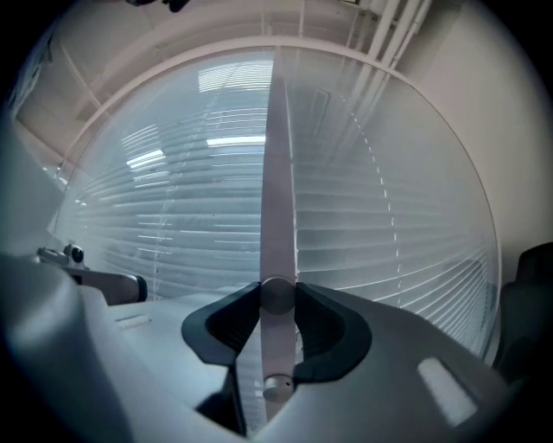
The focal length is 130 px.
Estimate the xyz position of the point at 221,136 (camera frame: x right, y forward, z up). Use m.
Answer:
(-0.096, 0.192, 0.141)

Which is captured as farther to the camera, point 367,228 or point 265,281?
point 367,228

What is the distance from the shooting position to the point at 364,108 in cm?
23.4

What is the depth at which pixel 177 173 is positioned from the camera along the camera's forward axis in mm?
173

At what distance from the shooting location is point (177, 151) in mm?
187

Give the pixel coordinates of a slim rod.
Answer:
(277, 172)

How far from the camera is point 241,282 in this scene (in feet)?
0.43

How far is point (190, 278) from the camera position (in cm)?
13.0

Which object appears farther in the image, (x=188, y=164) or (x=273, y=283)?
(x=188, y=164)

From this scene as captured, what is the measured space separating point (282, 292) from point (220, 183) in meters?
0.15

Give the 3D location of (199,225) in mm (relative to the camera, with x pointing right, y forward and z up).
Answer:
(-98, 148, -9)

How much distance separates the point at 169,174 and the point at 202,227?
0.405ft

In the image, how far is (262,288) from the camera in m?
0.10

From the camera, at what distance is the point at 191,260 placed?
0.14m

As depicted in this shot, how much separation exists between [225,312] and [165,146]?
12.07 inches

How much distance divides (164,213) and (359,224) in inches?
10.46

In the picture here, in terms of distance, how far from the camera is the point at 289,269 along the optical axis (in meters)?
0.11

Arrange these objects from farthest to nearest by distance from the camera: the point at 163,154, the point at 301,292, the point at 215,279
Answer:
the point at 163,154, the point at 215,279, the point at 301,292
